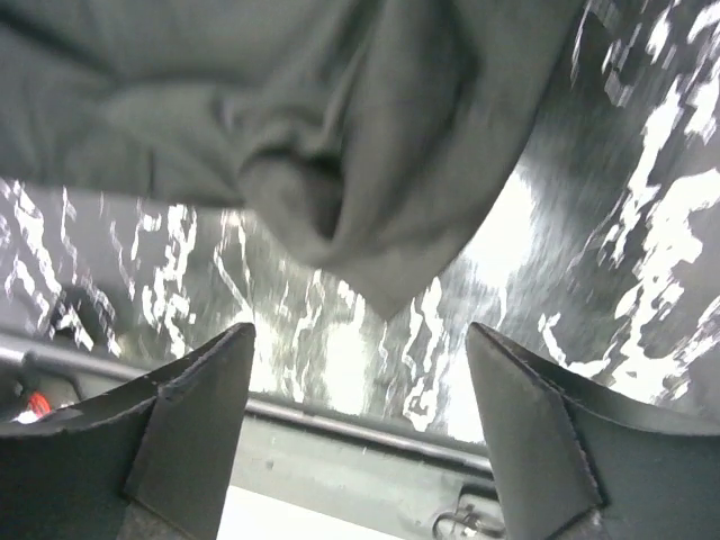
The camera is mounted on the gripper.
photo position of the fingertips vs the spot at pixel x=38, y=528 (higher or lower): higher
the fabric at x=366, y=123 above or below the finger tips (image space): above
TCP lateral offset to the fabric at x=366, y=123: 0.003 m right
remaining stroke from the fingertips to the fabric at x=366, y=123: 0.134 m
